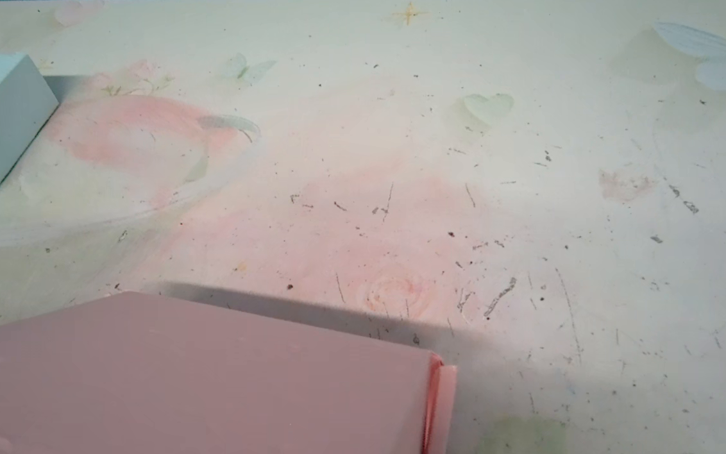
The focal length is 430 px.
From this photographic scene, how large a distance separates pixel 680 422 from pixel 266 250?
217 millimetres

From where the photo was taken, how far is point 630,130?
0.292 m

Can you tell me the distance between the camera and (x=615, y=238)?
0.240 metres

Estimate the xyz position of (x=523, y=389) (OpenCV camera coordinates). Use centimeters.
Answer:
(7.4, 7.0, 19.1)

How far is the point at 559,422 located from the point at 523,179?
0.140m

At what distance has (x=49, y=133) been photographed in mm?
348

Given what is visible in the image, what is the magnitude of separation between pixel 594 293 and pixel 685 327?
1.64 inches

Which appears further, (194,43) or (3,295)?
(194,43)

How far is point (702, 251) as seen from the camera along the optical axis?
0.756 ft

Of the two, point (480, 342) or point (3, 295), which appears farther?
point (3, 295)

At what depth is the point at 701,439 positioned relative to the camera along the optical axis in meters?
0.172

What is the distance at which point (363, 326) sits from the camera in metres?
0.218

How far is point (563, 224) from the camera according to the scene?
249 millimetres

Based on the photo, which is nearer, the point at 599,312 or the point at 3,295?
the point at 599,312

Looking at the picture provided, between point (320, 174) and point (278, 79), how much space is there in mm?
114

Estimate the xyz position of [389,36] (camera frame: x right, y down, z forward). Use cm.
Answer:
(2.3, -14.5, 38.7)

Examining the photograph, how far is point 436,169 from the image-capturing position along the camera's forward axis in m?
0.285

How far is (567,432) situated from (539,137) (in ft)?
0.595

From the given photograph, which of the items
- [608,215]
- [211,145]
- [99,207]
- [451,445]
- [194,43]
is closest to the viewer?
[451,445]

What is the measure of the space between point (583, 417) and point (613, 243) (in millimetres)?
97

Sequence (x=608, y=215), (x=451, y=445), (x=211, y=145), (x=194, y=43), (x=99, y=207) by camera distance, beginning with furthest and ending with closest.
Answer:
1. (x=194, y=43)
2. (x=211, y=145)
3. (x=99, y=207)
4. (x=608, y=215)
5. (x=451, y=445)

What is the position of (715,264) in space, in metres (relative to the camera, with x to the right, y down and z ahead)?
(0.182, 0.019, 0.224)

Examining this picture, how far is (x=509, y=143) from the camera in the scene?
294mm
